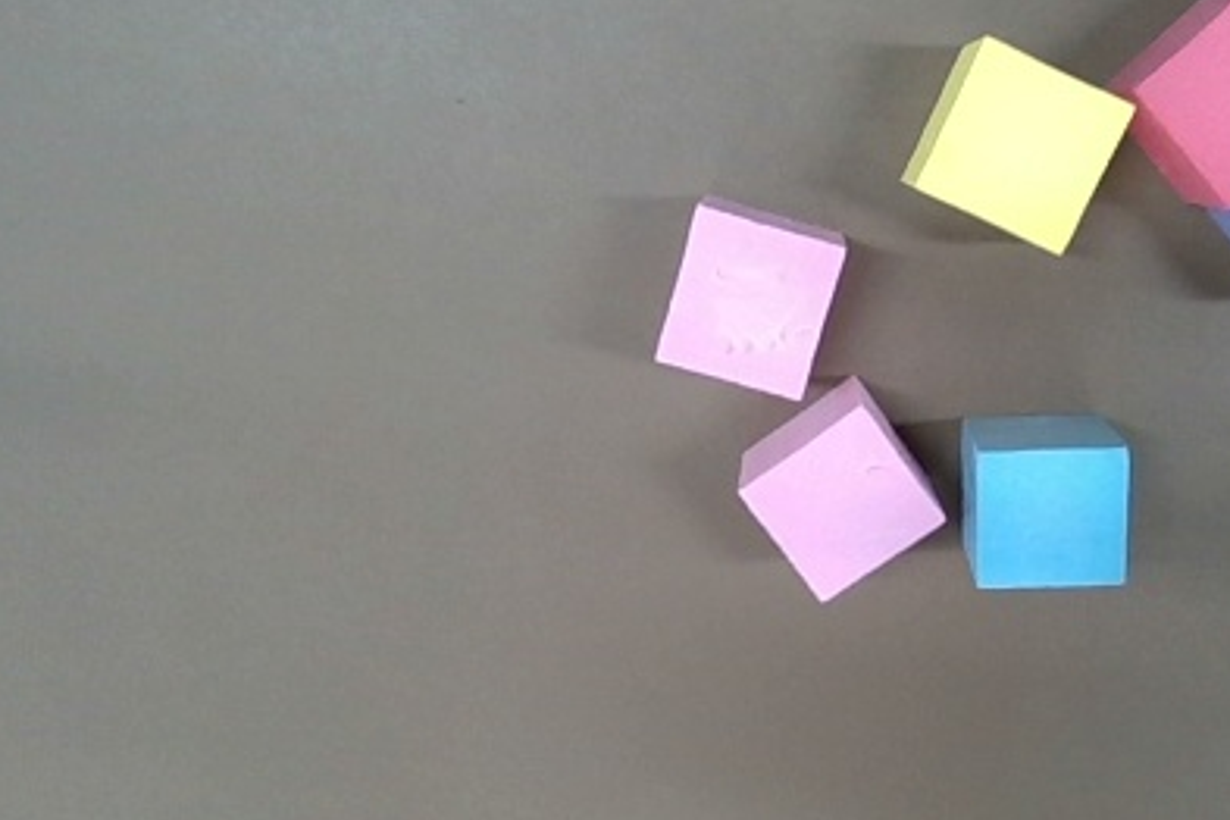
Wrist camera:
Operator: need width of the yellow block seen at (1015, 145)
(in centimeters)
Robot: 6.7
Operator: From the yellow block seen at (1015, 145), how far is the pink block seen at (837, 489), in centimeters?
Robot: 14.9
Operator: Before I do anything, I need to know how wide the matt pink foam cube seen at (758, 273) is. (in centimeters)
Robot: 5.9
